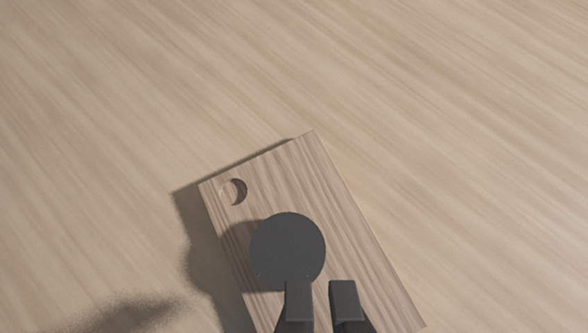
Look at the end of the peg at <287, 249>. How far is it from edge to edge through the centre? roughly 3.6 cm
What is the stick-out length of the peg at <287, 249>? roughly 1.3 cm
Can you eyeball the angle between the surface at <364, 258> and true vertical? roughly 90 deg
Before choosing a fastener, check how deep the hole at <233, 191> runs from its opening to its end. roughly 0.4 cm
